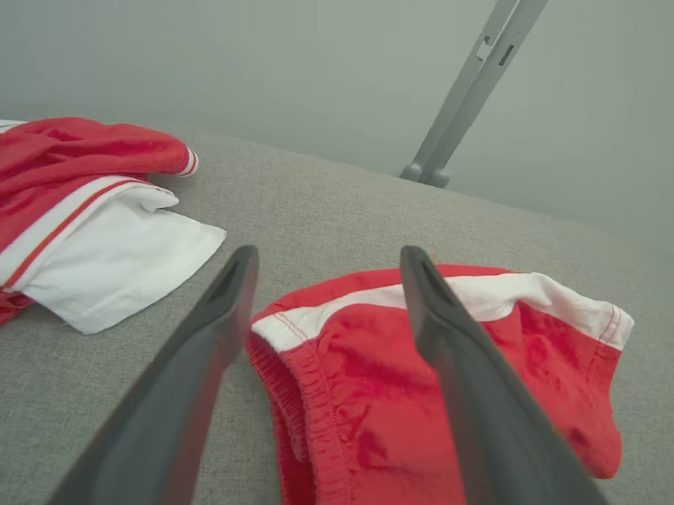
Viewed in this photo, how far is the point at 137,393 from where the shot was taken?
61 mm

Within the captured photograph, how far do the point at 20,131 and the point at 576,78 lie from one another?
818mm

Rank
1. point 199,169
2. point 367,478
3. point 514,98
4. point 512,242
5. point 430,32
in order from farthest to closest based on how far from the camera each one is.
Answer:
point 514,98, point 430,32, point 512,242, point 199,169, point 367,478

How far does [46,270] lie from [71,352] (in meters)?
0.05

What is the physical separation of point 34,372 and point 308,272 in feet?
0.61

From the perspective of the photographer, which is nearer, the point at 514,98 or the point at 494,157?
the point at 514,98

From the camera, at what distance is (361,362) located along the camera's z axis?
0.19 metres

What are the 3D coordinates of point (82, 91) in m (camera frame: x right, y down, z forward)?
(-0.469, -0.298, 0.616)

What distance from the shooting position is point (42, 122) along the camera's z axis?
262mm

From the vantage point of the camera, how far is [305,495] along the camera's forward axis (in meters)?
0.18

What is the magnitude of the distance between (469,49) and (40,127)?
62.8 cm

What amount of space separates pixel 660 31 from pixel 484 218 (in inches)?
20.39

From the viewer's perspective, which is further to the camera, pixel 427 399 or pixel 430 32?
pixel 430 32

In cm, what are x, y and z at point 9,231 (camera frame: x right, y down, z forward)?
(-18.0, -1.1, 18.3)

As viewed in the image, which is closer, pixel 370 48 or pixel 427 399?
pixel 427 399

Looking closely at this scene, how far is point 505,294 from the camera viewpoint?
0.26 m

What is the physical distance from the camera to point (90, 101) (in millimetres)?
630

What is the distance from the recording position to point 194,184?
0.32 metres

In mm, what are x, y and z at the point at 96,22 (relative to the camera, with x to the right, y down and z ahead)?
(-392, -377, 538)

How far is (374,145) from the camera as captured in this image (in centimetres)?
73.3

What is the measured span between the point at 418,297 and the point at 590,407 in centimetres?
24.9

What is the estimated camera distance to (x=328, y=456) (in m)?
0.16

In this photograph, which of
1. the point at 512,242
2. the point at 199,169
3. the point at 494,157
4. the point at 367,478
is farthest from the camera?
the point at 494,157
